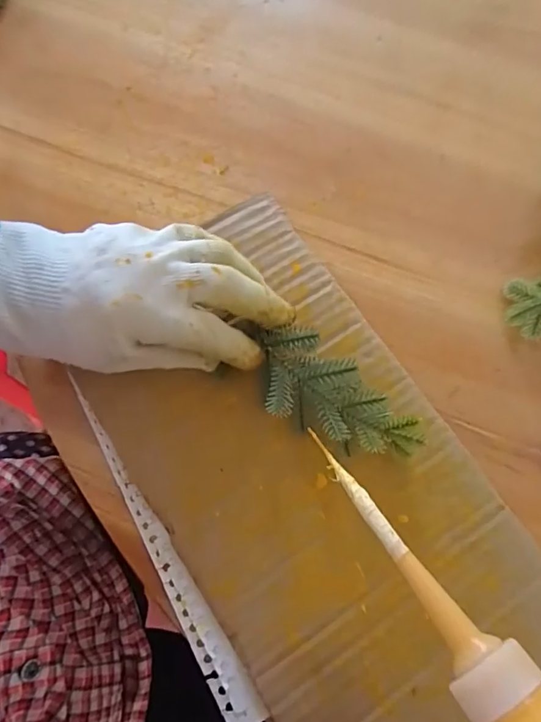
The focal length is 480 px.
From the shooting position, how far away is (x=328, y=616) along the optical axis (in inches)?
10.03

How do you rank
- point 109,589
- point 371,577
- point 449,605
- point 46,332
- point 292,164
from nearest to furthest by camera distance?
point 449,605 → point 46,332 → point 371,577 → point 292,164 → point 109,589

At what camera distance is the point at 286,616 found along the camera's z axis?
255mm

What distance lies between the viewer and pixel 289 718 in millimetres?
244

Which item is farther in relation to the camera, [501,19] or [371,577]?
[501,19]

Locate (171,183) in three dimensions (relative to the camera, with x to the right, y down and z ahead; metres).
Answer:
(-0.068, -0.122, 0.331)

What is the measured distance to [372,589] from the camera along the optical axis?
0.846 feet

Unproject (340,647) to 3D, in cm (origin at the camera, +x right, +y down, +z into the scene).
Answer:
(3.7, 15.0, 25.1)

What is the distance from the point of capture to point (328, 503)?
0.27 m

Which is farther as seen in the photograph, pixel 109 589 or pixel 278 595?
pixel 109 589

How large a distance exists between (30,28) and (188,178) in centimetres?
18.2

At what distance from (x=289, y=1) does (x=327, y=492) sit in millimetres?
366

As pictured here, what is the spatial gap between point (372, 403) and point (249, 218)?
14.6 cm

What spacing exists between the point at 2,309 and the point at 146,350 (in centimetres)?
7.0

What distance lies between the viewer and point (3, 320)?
0.23 metres

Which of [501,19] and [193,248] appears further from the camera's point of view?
[501,19]

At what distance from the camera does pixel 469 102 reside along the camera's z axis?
35.1 cm

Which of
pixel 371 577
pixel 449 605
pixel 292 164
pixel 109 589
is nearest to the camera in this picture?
pixel 449 605

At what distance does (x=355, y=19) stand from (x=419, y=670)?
1.422 feet

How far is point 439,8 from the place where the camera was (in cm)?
36.9

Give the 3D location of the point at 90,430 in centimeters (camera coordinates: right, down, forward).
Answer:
(-10.6, 4.1, 28.3)

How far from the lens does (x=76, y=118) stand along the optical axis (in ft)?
1.12

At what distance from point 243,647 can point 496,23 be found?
18.19 inches
